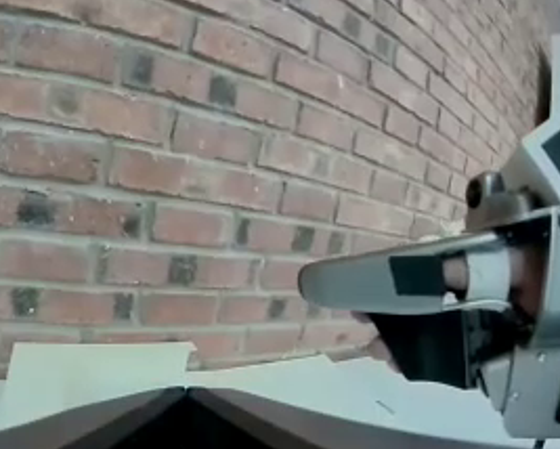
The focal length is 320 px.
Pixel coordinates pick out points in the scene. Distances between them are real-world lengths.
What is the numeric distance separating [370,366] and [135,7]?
74.6cm

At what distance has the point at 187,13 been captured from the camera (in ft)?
1.095

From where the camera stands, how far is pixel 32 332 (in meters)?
0.294

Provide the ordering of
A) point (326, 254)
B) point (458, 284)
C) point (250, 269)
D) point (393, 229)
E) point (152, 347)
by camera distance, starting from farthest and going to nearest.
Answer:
point (393, 229) → point (326, 254) → point (250, 269) → point (152, 347) → point (458, 284)

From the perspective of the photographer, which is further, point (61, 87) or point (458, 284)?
point (61, 87)

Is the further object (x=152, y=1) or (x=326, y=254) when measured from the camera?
(x=326, y=254)

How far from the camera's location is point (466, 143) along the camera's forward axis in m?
0.795

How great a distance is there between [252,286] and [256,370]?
0.508ft

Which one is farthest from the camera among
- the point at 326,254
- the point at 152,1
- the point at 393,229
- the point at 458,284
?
the point at 393,229

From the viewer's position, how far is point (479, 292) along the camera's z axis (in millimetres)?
144

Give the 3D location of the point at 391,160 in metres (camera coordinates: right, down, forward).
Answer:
(0.213, -0.120, 0.611)

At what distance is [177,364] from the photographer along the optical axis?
42.0 cm

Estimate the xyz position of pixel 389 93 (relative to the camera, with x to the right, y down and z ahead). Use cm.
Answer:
(20.6, -23.7, 57.2)

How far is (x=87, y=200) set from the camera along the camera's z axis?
310 mm

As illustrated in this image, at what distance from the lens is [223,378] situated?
18.00 inches

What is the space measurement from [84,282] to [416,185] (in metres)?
0.648

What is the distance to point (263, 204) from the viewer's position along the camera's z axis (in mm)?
455

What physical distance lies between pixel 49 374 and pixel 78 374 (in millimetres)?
40

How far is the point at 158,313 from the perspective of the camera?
1.292 ft

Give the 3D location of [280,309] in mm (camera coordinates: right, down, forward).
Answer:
(3, 142, 525)

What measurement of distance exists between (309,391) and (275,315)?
13.7cm

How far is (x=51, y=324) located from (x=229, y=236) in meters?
0.264
